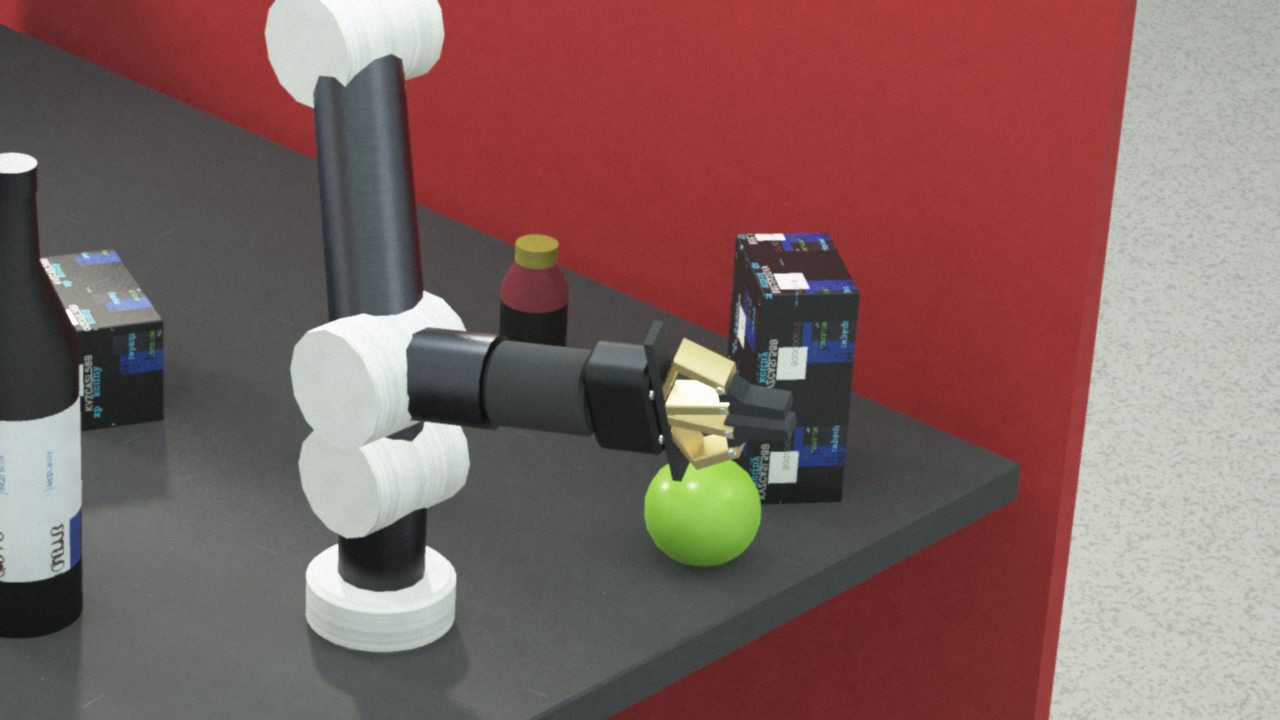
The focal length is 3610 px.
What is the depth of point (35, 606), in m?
2.210
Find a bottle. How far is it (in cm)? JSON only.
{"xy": [535, 294], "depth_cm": 252.7}
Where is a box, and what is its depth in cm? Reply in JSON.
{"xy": [111, 339], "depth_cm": 244.5}
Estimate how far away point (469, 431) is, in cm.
249.9
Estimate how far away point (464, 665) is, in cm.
221.8
